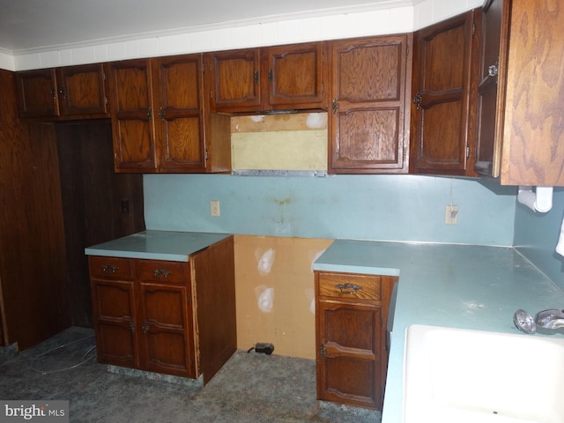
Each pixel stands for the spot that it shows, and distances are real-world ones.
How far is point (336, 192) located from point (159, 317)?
1.37m

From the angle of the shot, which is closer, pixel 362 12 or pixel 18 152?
pixel 362 12

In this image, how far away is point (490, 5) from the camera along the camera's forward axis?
1.32 meters

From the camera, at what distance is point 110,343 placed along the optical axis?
96.8 inches

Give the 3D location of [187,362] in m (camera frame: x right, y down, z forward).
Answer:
(-0.58, 0.92, 2.28)

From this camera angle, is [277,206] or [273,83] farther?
[277,206]

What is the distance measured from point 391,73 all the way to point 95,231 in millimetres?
2546

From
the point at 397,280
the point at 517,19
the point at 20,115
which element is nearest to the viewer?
the point at 517,19

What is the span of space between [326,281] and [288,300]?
2.44ft

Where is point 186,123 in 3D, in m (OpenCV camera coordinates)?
(-0.60, -0.55, 2.35)

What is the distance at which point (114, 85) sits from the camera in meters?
2.44

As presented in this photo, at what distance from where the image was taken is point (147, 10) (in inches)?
77.6

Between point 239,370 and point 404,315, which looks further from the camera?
point 239,370

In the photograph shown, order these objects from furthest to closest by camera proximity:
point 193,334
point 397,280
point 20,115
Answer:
1. point 20,115
2. point 193,334
3. point 397,280

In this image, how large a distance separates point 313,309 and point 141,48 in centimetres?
207

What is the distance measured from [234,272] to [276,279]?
1.05 feet

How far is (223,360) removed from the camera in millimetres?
2609

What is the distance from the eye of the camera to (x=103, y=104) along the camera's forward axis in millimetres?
2471

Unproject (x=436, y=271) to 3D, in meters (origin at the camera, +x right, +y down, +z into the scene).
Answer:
(0.75, 0.29, 1.82)

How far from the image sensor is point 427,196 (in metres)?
2.29

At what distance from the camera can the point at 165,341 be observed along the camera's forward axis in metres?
2.33

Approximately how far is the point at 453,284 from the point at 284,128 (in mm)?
1437

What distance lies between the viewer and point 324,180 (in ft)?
8.09
